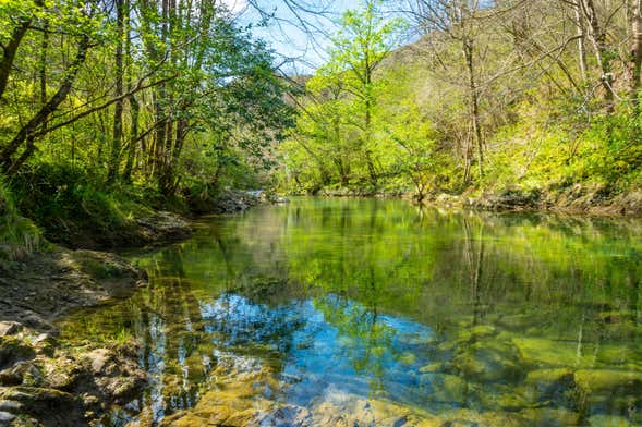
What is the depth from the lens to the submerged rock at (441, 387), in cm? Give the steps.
Edges: (423, 384), (466, 389)
Physical span parallel to the image plane ≈ 34.8 cm
Apparent span = √((466 - 423)² + (389 - 384)²) = 43 px
Focal length ≈ 440 px
Depth = focal length · physical span / apparent span = 440 · 34.8 / 43 = 356.1 cm
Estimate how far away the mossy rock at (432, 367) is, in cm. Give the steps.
Edges: (418, 369), (443, 366)
Physical span parallel to the image plane ≈ 22.2 cm
Apparent span = √((443 - 418)² + (369 - 366)²) = 25 px
Depth = focal length · physical span / apparent span = 440 · 22.2 / 25 = 390.7 cm
